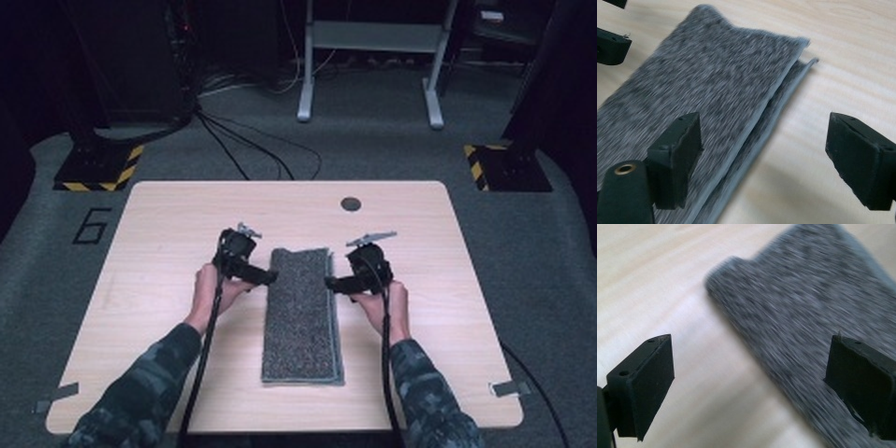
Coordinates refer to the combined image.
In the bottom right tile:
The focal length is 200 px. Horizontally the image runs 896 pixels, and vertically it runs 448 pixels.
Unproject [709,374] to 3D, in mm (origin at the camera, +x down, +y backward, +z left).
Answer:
(26, -136, 25)

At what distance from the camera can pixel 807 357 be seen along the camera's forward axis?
0.490ft

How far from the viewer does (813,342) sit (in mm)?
155

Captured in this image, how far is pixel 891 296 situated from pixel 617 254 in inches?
9.04

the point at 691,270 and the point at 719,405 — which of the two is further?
the point at 691,270

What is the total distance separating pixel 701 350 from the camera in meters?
0.141

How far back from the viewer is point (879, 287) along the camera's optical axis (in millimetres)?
177

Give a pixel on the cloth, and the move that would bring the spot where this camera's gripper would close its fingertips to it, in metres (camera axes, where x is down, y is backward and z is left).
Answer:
(815, 312), offset (-0.026, -0.050, -0.052)

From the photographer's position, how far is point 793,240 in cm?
17.5

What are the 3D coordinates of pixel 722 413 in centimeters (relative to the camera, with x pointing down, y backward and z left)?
(4.9, -12.9, 1.5)

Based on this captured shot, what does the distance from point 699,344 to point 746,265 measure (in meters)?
0.074

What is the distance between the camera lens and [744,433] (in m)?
0.127

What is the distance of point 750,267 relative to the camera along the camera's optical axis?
6.43 inches

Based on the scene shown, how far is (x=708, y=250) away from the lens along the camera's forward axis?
0.171m

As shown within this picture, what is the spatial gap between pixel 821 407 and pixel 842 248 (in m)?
0.136

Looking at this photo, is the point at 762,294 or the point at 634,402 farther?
the point at 762,294

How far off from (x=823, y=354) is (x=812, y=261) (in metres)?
0.080

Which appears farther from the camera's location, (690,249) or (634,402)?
(690,249)
